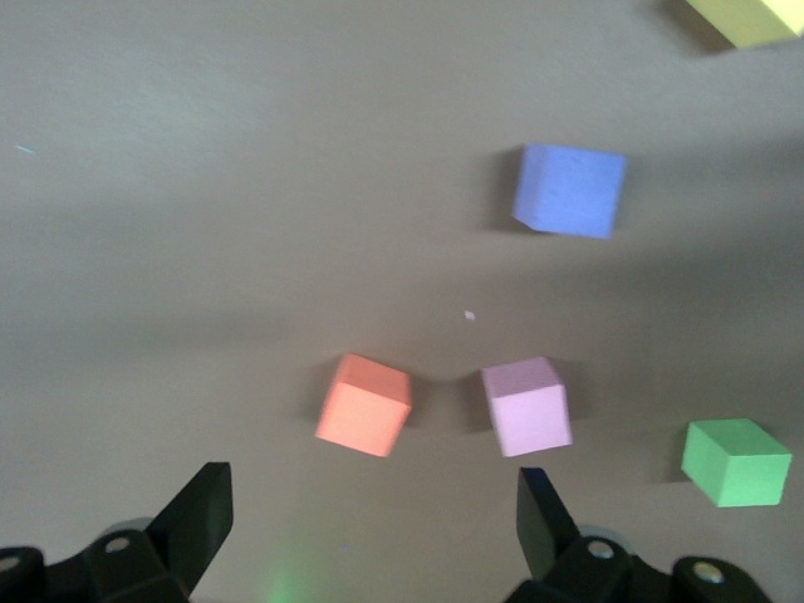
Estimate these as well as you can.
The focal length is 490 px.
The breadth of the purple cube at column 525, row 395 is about 2.6 in.
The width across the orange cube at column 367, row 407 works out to 2.7 in.
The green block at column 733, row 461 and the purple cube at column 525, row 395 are 8.2 in apart.
